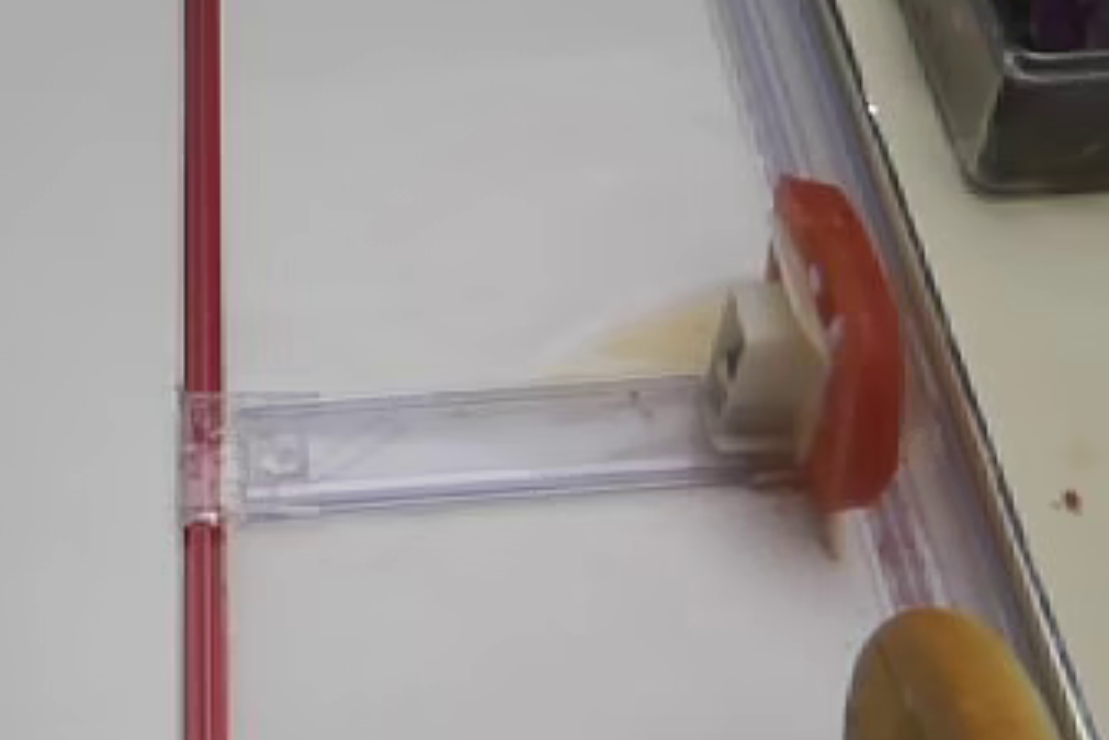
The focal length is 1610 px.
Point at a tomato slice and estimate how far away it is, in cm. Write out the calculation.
Pixel: (850, 465)
Endpoints: (828, 187), (863, 504)
Size in pixels = sqrt((863 - 828)**2 + (504 - 187)**2) = 319 px
Real size ~ 7.6 cm
Distance = focal length * real size / size in pixels = 1610 * 7.6 / 319 = 38.4 cm
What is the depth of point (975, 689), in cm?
26.1
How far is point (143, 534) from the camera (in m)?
0.404
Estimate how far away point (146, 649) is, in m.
0.385
